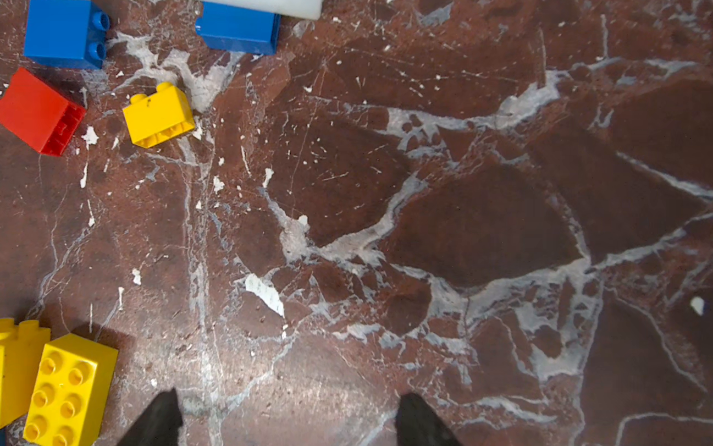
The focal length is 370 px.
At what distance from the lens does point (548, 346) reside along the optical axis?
205 mm

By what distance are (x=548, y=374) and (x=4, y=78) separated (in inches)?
13.33

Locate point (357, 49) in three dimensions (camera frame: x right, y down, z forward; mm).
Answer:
(-1, -87, 197)

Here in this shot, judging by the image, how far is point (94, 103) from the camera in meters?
0.189

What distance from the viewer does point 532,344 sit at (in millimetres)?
205

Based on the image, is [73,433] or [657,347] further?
[657,347]

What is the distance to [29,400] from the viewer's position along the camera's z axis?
0.579 feet

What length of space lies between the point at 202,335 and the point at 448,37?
0.197 m

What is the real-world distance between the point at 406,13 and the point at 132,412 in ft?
0.828

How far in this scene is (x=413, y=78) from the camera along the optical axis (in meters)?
0.199

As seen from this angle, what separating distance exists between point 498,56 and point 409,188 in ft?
0.252

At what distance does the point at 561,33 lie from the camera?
203 mm

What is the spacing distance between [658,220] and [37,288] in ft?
1.076

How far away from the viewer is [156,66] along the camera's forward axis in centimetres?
19.0

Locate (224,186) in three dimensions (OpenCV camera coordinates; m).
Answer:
(-0.074, -0.019, 0.194)

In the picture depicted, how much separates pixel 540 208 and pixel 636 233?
4.3cm

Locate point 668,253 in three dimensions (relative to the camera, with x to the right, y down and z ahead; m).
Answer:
(0.141, 0.012, 0.208)

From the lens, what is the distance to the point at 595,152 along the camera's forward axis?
205mm

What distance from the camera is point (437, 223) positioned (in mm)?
201
